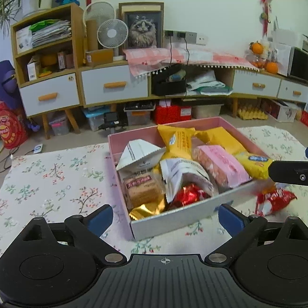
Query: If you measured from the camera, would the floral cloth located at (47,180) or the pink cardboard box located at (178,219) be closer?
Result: The pink cardboard box, by the look of it.
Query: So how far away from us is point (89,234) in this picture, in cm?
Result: Point (89,234) sits about 7.6 cm away.
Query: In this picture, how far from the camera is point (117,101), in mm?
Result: The depth is 957 mm.
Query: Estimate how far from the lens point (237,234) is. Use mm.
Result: Around 71 mm.
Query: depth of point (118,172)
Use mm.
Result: Depth: 256 mm.
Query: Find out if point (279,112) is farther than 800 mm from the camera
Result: Yes
